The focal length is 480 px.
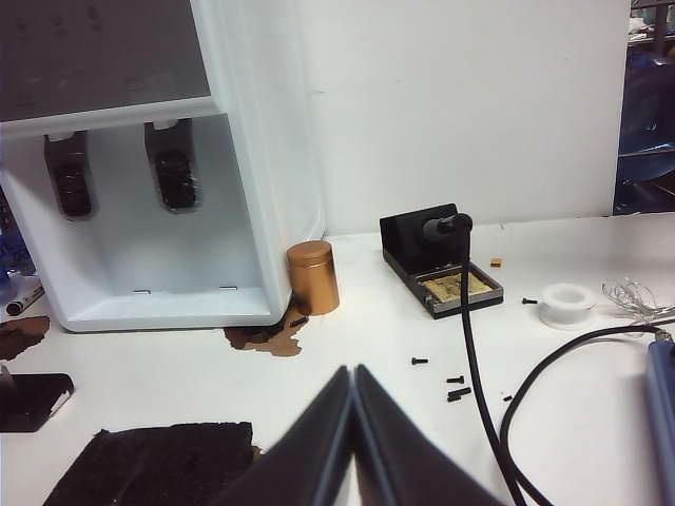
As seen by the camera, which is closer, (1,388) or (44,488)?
(44,488)

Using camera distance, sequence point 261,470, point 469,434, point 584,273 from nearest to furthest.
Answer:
point 261,470
point 469,434
point 584,273

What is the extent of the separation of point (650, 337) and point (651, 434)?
0.110 m

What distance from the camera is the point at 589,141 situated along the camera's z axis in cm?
59.1

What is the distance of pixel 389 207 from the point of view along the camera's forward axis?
0.663 m

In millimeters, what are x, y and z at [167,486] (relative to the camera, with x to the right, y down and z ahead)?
(-99, 132, 270)

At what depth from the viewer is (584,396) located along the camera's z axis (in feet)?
1.113

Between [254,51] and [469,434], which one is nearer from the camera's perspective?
[469,434]

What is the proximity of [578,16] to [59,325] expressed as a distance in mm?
674

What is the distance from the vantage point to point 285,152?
495 millimetres

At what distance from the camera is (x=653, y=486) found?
0.884 feet

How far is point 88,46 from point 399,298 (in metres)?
0.348

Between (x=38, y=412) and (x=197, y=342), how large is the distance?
138 millimetres

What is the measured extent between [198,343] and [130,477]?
0.189 meters

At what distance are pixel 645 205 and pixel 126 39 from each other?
118.3 cm

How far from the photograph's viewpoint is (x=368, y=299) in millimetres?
499

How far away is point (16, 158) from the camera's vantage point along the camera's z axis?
17.39 inches

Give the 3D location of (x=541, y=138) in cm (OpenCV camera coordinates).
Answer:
(24.5, -14.1, 59.6)

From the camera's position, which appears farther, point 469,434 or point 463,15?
point 463,15

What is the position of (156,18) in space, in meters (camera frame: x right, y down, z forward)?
(-0.136, -0.170, 0.351)

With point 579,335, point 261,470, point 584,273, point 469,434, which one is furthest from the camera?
point 584,273

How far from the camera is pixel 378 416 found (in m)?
0.077

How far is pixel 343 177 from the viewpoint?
653 mm
